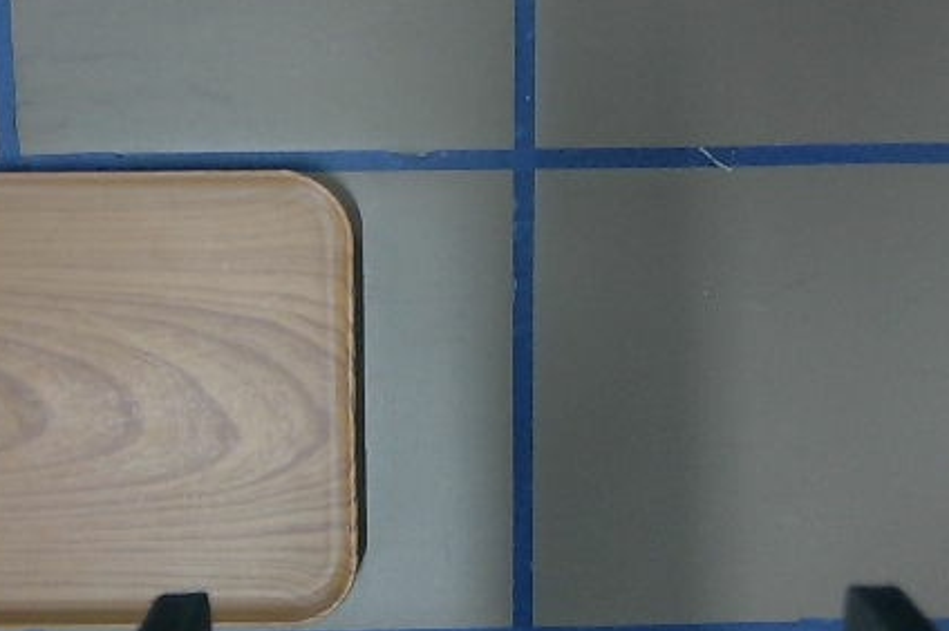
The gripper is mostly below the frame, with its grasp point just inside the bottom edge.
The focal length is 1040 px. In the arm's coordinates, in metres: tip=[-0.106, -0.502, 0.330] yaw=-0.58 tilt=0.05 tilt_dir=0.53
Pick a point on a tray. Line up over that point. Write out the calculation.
Tray: pixel (23, 397)
Going straight down, the gripper lands at: (455, 315)
Gap right in the image ≈ -0.210 m
Gap up in the image ≈ -0.036 m
Image right, in the arm's axes = (cos(yaw), sin(yaw)) = (cos(-0.58), sin(-0.58)) = (0.836, -0.548)
Image up, in the arm's axes = (-sin(yaw), cos(yaw)) = (0.548, 0.836)
Move = gap right × image right + gap up × image up = -0.210 × (0.836, -0.548) + (-0.036) × (0.548, 0.836) = (-0.195, 0.085) m
New position = tip + move = (-0.106, -0.502) + (-0.195, 0.085) = (-0.301, -0.417) m
Distance to move = √((-0.195)² + 0.085²) = 0.213 m
Lined up before the move (within 0.02 m)? 0.213 ≥ 0.02, so no
